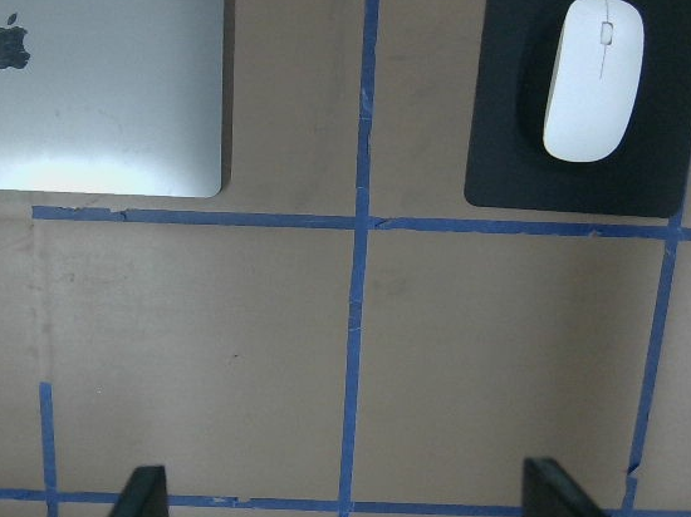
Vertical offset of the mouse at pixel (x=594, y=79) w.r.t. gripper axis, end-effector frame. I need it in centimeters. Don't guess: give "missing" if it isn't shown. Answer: 16.3 cm up
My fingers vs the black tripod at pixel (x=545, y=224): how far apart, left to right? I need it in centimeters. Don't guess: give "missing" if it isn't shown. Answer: missing
